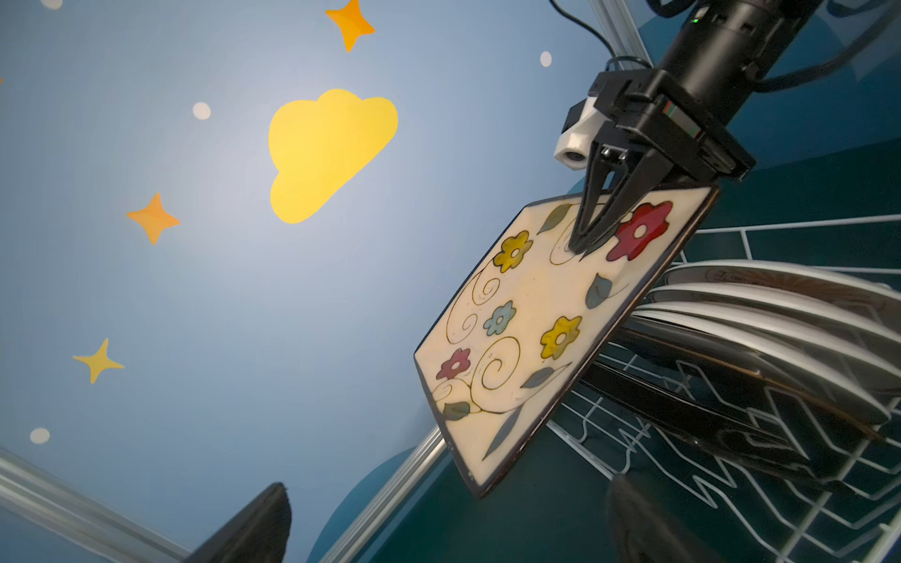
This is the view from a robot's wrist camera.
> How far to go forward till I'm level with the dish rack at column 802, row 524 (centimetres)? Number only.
9.7
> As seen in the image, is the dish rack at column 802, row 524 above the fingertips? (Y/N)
N.
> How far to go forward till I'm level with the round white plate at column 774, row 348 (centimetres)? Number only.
12.0
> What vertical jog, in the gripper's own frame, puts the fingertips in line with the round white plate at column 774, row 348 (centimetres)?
down: 2.9
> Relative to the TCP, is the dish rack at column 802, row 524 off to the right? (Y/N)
Y.
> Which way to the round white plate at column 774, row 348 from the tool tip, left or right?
right
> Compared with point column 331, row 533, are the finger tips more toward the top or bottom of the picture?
Top.
